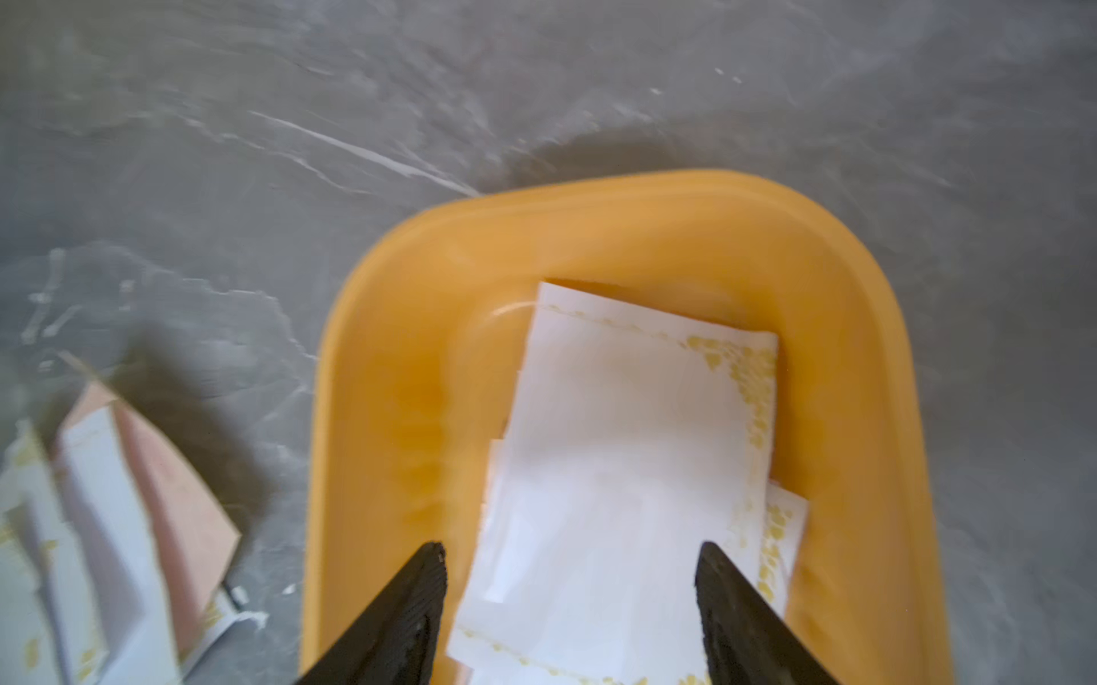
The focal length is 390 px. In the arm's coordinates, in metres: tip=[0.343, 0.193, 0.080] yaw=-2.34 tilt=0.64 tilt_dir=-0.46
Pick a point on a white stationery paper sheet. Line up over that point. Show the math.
White stationery paper sheet: pixel (615, 529)
Where the gripper would land: (592, 511)
Gap right in the picture ≈ 0.008 m
Gap up in the picture ≈ -0.006 m
Picture right, in the arm's axes = (cos(yaw), sin(yaw)) = (cos(-2.34), sin(-2.34)) = (-0.696, -0.718)
Picture up, in the arm's axes = (-sin(yaw), cos(yaw)) = (0.718, -0.696)
Move = gap right × picture right + gap up × picture up = 0.008 × (-0.696, -0.718) + (-0.006) × (0.718, -0.696) = (-0.010, -0.002) m
New position = tip + move = (0.343, 0.193) + (-0.010, -0.002) = (0.333, 0.191) m
Distance to move = √((-0.010)² + (-0.002)²) = 0.010 m
Already lined up (within 0.02 m)? 0.010 < 0.02, so yes
